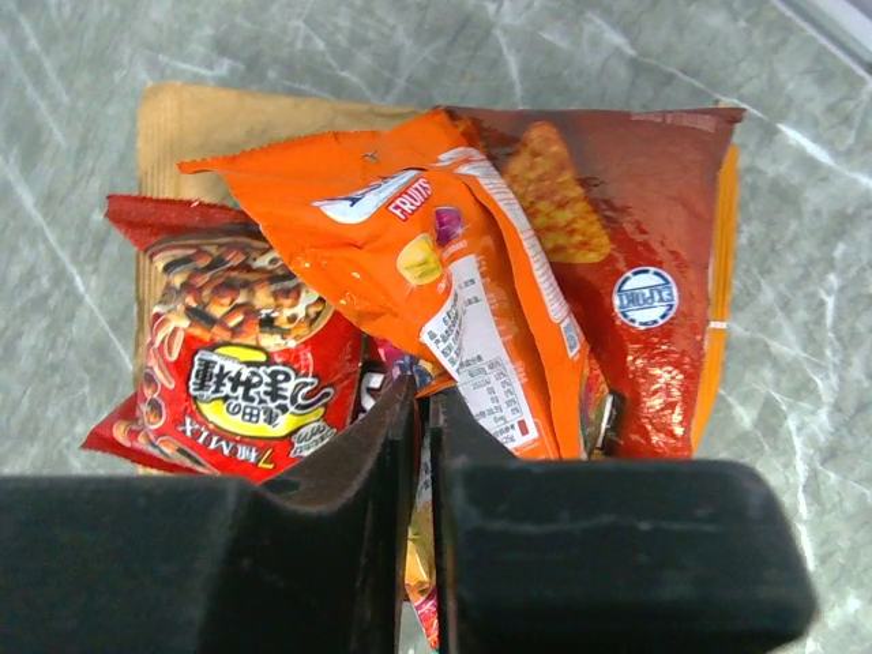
1. Please say if the red packet at pixel [233, 354] is on the left or right of the tool.
a: right
b: left
b
2. Are the jaws nearer the big bag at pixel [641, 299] or the orange packet at pixel [436, 273]?
a: the big bag
b: the orange packet
b
3. Camera distance of the red packet at pixel [233, 354]?
a: 19.1 cm
b: 29.4 cm
a
